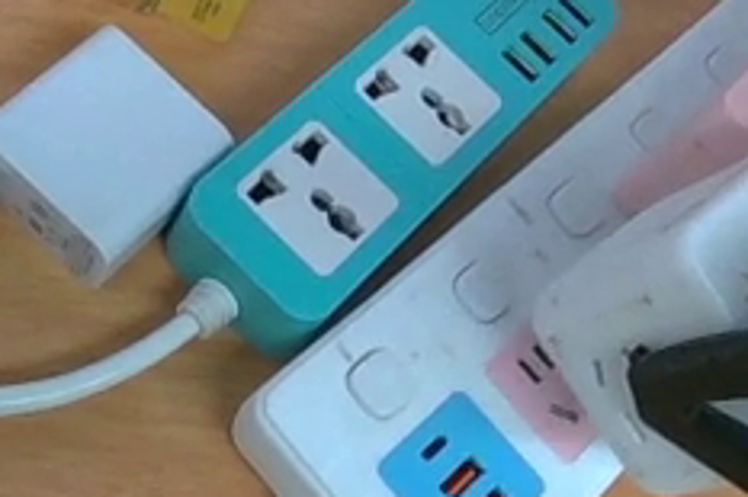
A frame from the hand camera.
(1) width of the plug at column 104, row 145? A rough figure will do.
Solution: ~5 cm.
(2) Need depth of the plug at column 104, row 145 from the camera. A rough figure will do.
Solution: ~32 cm.
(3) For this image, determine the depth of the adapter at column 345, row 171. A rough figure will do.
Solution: ~34 cm.
